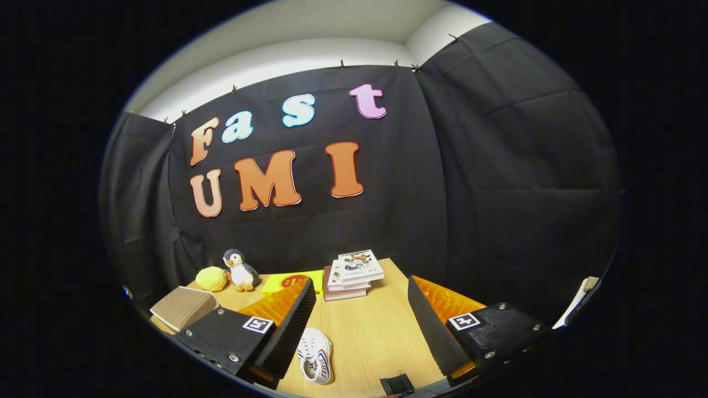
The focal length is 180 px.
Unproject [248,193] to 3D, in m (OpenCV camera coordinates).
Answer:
(-0.599, -0.078, 0.834)

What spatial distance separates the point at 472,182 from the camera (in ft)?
2.65

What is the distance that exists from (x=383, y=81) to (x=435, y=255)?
1.28 m

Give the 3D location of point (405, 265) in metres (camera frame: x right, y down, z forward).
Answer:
(0.258, 0.389, 0.969)

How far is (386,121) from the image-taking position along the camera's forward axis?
90.0 centimetres

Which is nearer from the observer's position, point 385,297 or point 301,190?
point 385,297

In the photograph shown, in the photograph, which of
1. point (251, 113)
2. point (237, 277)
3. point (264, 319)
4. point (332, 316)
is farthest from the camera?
point (251, 113)

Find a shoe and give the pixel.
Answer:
[315, 356]

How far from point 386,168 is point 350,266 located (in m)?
0.59

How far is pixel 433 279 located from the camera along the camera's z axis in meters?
1.00

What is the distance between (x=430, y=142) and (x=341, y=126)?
0.51 m

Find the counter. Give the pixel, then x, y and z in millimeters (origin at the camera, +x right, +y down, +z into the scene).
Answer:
[365,338], at (12, 382, 343)

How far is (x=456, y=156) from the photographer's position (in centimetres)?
86.4

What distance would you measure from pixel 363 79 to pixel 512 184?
106.0cm

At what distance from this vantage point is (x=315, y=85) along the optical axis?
0.83 m

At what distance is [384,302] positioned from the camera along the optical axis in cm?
49.8

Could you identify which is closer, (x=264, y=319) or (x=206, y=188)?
(x=264, y=319)

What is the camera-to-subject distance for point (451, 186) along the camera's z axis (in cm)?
93.1

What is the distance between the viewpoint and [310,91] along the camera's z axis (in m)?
0.83
